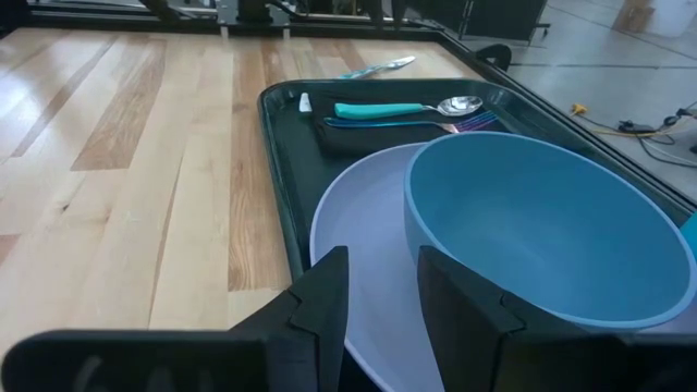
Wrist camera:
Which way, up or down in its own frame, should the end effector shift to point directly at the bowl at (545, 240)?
down

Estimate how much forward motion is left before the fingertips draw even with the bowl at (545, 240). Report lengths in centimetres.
14.0 cm

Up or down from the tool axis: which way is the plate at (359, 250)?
down

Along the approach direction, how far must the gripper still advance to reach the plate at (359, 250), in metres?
0.137 m

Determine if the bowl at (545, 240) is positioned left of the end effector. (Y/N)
N

